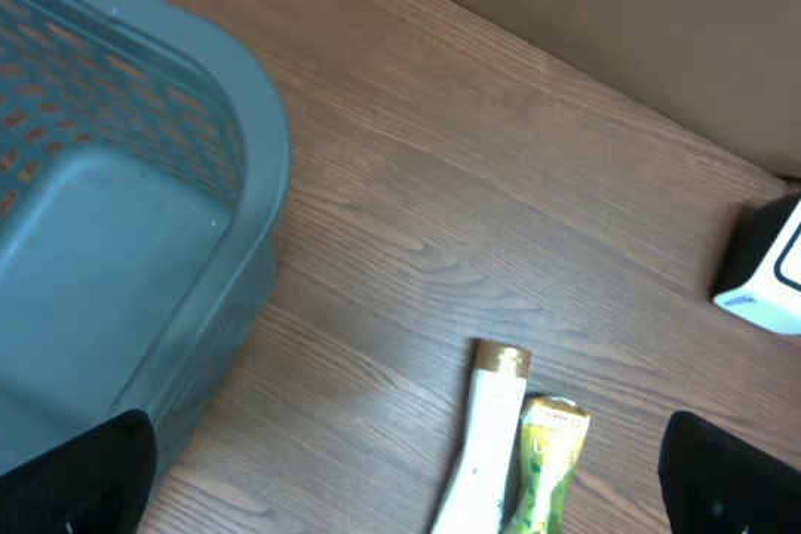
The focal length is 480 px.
Question: Determine the vertical component, in the gripper camera image, of the blue-grey basket near column 68, row 79's offset from the gripper's pointing line. Measure in m. Round it.
Answer: 0.05 meters up

Question: Q: lateral offset of the pale green packet near column 554, row 424 from the end effector's fingertips. Measure in m. Round it.
Answer: 0.13 meters right

Question: By how much should the gripper move forward to bring its tips level with the blue-grey basket near column 68, row 79? Measure in m. Round it.
Answer: 0.26 meters

Question: Where's the blue-grey basket near column 68, row 79 relative to the claw, left or right?
Answer: left

Question: By how much should the gripper move forward to bring its tips level with the pale green packet near column 554, row 424? Measure in m. Round it.
Answer: 0.25 meters

